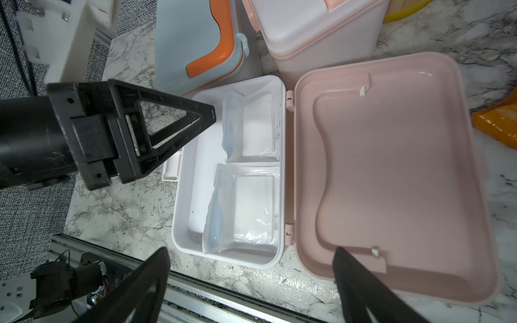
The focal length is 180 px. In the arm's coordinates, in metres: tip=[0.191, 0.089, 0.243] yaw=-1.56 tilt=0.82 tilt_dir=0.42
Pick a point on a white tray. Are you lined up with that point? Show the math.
White tray: pixel (189, 195)
Going straight down, the gripper lands at: (292, 236)
Error right in the image ≈ -0.159 m
Error up in the image ≈ 0.045 m
Image right, in the arm's axes = (cos(yaw), sin(yaw)) = (cos(-1.56), sin(-1.56)) = (0.011, -1.000)
Image up, in the arm's axes = (-sin(yaw), cos(yaw)) = (1.000, 0.011)
Move = error right · image right + error up · image up = -0.159 · (0.011, -1.000) + 0.045 · (1.000, 0.011) = (0.043, 0.159) m
New position = tip + move = (0.191, 0.089) + (0.043, 0.159) = (0.234, 0.248) m
Length of the move = √(0.043² + 0.159²) = 0.165 m
Lined up (within 0.02 m)? 0.165 ≥ 0.02, so no
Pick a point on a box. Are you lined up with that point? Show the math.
Box: pixel (249, 131)
Going straight down, the gripper lands at: (292, 236)
Error right in the image ≈ -0.059 m
Error up in the image ≈ 0.126 m
Image right, in the arm's axes = (cos(yaw), sin(yaw)) = (cos(-1.56), sin(-1.56)) = (0.011, -1.000)
Image up, in the arm's axes = (-sin(yaw), cos(yaw)) = (1.000, 0.011)
Move = error right · image right + error up · image up = -0.059 · (0.011, -1.000) + 0.126 · (1.000, 0.011) = (0.125, 0.060) m
New position = tip + move = (0.191, 0.089) + (0.125, 0.060) = (0.316, 0.149) m
Length of the move = √(0.125² + 0.060²) = 0.139 m
Lined up (within 0.02 m)? 0.139 ≥ 0.02, so no
